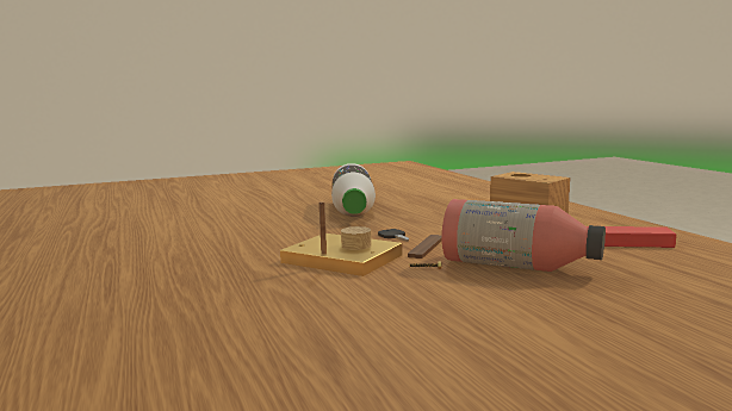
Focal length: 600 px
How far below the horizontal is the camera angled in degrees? About 11°
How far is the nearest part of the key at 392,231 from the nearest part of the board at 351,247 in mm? About 48 mm
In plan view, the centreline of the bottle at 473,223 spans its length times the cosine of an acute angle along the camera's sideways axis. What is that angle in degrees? About 27°
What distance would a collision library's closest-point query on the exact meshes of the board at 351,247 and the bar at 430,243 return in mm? About 7 mm
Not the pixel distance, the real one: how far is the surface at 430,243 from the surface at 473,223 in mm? About 96 mm
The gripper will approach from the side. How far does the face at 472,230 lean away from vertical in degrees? About 17°
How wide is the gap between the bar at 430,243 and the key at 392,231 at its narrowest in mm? About 19 mm
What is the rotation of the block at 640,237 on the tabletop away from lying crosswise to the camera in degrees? About 9°
